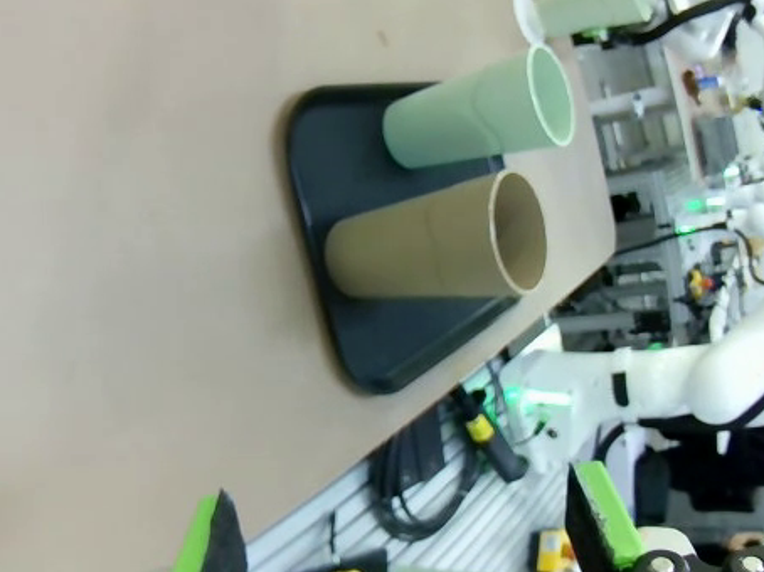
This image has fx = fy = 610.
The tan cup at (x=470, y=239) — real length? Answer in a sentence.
The span of the tan cup at (x=470, y=239) along its longest direction is 6.6 inches.
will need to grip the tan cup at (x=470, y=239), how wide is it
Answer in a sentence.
The width across the tan cup at (x=470, y=239) works out to 2.8 inches.
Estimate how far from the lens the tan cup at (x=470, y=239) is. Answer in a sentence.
Along the camera's viewing axis, the tan cup at (x=470, y=239) is 15.1 inches out.
